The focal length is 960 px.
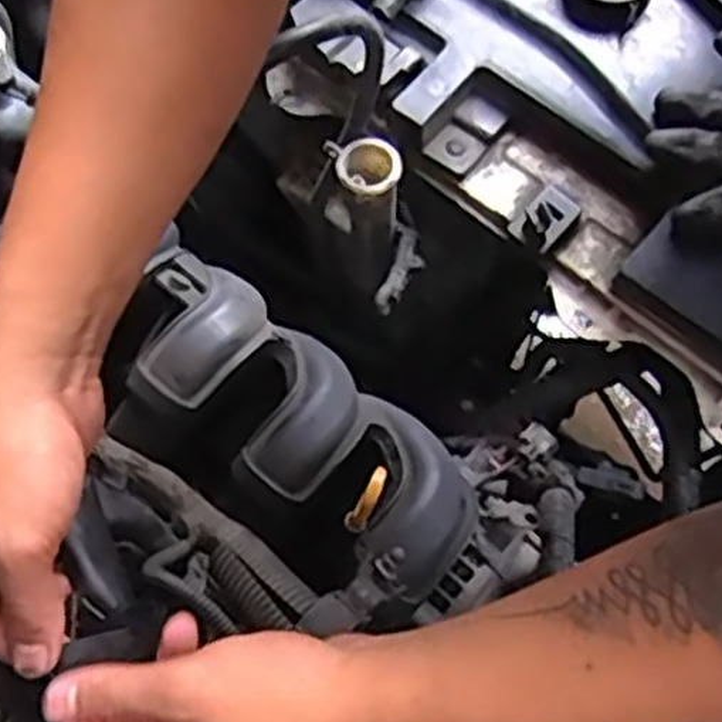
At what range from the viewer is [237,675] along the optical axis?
0.339 metres

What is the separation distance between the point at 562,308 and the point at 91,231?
325mm

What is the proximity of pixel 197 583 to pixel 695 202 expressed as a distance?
0.353 metres

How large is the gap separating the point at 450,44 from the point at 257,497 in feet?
1.034

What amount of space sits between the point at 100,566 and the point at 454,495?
207 millimetres

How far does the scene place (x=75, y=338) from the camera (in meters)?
0.378

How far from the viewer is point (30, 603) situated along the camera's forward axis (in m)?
0.368

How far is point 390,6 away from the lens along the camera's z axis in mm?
618

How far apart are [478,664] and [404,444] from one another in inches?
8.91

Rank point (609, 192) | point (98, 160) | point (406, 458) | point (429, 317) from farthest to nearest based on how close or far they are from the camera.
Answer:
1. point (429, 317)
2. point (609, 192)
3. point (406, 458)
4. point (98, 160)

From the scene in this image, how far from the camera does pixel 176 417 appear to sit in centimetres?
57.1

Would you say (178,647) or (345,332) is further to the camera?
(345,332)

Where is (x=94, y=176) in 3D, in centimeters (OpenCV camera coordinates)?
(-10.2, -7.1, 36.6)

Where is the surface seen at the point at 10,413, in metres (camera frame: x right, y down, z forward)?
(-0.130, 0.020, 0.355)

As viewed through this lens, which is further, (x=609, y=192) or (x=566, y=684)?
(x=609, y=192)

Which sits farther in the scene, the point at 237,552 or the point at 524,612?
the point at 237,552

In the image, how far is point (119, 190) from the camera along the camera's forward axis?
372 millimetres

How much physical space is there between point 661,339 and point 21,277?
384 mm

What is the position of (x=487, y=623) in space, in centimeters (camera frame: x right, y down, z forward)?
(4.5, 9.4, 34.8)

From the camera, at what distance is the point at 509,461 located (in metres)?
0.610

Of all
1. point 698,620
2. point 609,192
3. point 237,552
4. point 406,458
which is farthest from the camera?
point 609,192

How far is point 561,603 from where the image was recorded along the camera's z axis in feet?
1.129

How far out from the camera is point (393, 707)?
33.3 cm
